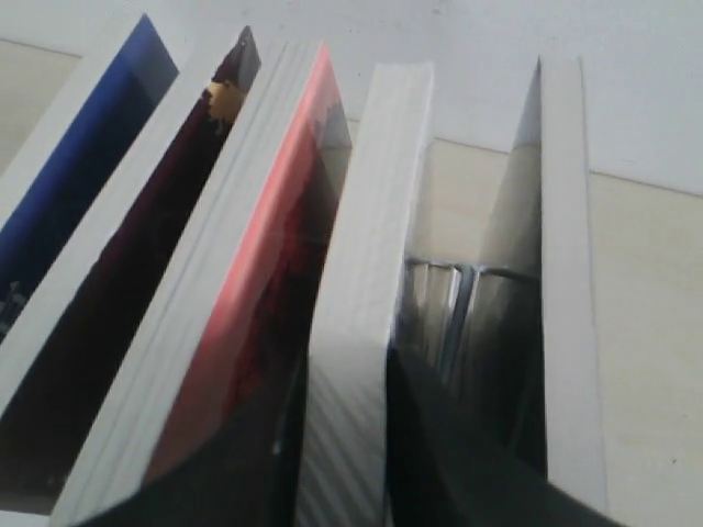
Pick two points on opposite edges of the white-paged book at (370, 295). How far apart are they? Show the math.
Real size ≈ 1.7 cm
Endpoints: (320, 290), (399, 299)
Size in the image = sqrt((399 - 320)^2 + (299 - 290)^2) = 80 px
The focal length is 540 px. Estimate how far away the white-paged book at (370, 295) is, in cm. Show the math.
Depth = focal length * real size / size in the image = 540 * 1.7 / 80 = 11.5 cm
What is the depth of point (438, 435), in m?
0.075
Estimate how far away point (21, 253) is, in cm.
15.2
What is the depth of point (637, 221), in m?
0.359
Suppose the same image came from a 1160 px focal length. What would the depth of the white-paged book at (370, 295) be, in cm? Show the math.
Depth = focal length * real size / size in the image = 1160 * 1.7 / 80 = 24.6 cm
